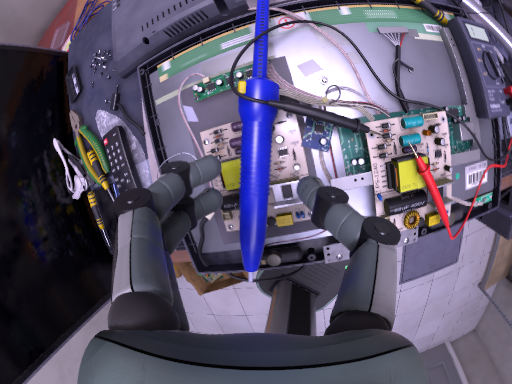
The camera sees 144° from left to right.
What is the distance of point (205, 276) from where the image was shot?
4.144ft

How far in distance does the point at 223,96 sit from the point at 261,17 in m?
0.09

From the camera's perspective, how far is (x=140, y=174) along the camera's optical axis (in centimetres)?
26.2

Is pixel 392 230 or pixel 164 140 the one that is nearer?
pixel 392 230

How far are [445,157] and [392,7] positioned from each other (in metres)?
0.18

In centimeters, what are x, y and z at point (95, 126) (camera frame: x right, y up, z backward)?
(-27.5, 11.2, -26.1)

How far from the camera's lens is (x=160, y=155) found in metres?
0.23

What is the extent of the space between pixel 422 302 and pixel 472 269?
544 mm

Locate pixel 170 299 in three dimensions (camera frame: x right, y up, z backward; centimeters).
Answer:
(-2.3, -2.9, -4.7)

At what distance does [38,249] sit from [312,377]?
430mm

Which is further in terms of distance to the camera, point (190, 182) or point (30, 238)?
point (30, 238)

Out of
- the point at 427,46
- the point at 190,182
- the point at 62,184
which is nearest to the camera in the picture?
the point at 190,182

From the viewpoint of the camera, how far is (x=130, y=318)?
0.03 meters

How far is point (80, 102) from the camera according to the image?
0.26 m

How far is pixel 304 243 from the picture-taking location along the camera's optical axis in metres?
0.23

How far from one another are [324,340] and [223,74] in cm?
21.8

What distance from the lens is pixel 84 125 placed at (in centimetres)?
25.5

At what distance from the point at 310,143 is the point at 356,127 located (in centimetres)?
4.9

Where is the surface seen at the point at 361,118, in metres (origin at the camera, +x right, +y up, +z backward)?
(0.101, 0.070, -0.168)

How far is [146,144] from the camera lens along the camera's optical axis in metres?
0.25

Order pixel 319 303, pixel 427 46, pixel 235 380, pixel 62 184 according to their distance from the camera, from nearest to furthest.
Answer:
pixel 235 380
pixel 427 46
pixel 62 184
pixel 319 303

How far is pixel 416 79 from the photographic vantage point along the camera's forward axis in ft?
0.48

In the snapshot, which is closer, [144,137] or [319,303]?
[144,137]
